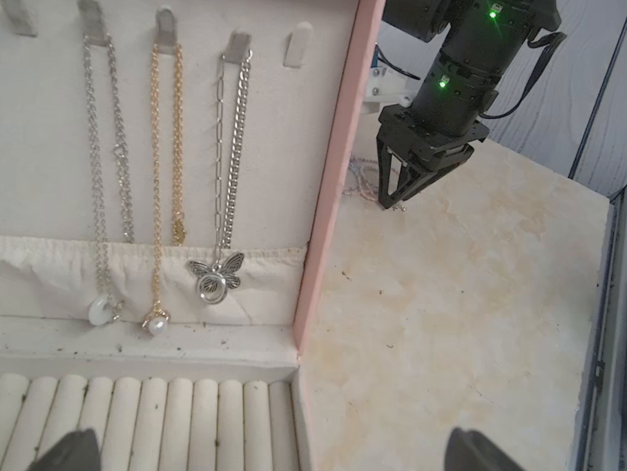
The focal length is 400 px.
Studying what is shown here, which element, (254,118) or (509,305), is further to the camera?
(509,305)

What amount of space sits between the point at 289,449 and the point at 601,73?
635mm

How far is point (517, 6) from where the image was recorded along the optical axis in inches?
11.90

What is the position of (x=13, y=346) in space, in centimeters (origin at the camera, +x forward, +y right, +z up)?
(17.6, -14.5, -5.1)

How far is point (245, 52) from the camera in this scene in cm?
14.5

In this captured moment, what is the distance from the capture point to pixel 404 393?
31.5 centimetres

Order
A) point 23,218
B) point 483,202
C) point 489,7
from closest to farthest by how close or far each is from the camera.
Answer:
point 23,218, point 489,7, point 483,202

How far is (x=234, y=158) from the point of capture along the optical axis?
0.551ft

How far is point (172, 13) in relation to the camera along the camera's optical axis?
13.1cm

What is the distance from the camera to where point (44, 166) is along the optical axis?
15.2 centimetres

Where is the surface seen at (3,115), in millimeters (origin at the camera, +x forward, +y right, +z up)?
(138, -122, 44)

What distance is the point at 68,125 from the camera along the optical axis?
146mm

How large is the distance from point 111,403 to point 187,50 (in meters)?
0.157

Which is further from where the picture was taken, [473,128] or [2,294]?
[473,128]

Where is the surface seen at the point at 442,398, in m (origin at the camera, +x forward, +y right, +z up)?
(0.322, 0.094, -0.114)

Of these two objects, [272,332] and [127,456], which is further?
[272,332]

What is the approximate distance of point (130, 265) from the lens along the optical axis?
179mm

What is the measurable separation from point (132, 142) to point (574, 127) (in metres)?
0.667

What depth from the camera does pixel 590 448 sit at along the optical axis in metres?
0.337

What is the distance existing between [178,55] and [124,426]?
15.8cm

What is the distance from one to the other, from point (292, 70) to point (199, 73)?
3.6 centimetres

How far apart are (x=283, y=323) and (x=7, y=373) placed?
139 millimetres

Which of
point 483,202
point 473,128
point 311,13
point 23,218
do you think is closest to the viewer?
point 311,13
